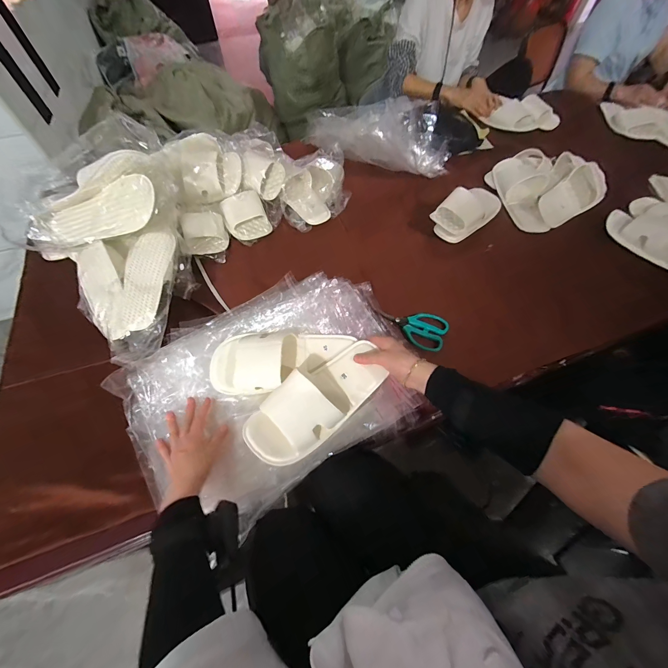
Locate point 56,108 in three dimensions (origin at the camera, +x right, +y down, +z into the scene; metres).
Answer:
(-1.122, -0.911, 1.183)

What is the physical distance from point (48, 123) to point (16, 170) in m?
0.215

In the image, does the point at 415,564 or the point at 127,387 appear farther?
the point at 127,387

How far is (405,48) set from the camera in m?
1.046

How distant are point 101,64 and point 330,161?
1887 mm

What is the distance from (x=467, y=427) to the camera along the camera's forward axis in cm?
42.3

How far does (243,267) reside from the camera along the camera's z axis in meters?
0.705

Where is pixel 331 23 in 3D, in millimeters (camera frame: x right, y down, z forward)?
(-11, -1626, 1530)

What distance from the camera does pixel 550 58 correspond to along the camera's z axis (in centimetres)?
170.9

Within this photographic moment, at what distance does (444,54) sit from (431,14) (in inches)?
5.69

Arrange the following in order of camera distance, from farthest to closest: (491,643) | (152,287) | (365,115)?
(365,115) → (152,287) → (491,643)

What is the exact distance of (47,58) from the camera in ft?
4.087

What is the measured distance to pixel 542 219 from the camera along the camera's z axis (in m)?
0.769

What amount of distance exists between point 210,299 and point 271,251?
0.190 metres

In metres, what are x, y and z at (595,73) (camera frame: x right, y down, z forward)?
(1.176, -1.172, 1.316)

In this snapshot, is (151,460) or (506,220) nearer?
(151,460)

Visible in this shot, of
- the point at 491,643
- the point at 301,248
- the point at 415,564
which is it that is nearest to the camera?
the point at 491,643

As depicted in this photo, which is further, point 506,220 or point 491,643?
point 506,220

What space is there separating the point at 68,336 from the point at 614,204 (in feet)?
4.562

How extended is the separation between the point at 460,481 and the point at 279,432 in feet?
1.004

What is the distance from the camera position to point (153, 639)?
0.275 metres

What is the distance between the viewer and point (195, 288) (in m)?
0.661

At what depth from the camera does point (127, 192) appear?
1.958 ft
